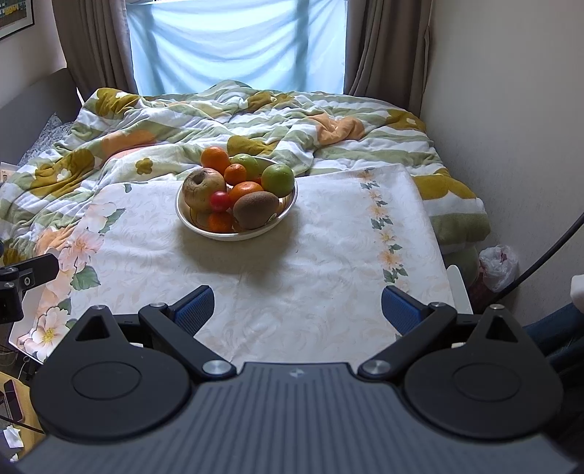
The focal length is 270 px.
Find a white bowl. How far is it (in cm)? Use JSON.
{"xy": [183, 211], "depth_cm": 39.3}
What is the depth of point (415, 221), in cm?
41.2
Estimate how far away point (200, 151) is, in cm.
83.5
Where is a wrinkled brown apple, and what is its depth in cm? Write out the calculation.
Location: (203, 181)
Endpoints: (190, 207), (215, 170)
Apparent size = sqrt((215 - 190)^2 + (207 - 170)^2) = 45 px
Real size ≈ 6.7 cm
Depth = focal length * real size / apparent size = 270 * 6.7 / 45 = 40.2 cm
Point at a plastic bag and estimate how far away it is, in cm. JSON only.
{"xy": [499, 262], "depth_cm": 65.9}
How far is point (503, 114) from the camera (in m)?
0.65
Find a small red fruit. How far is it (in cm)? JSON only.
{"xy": [219, 201], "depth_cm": 37.0}
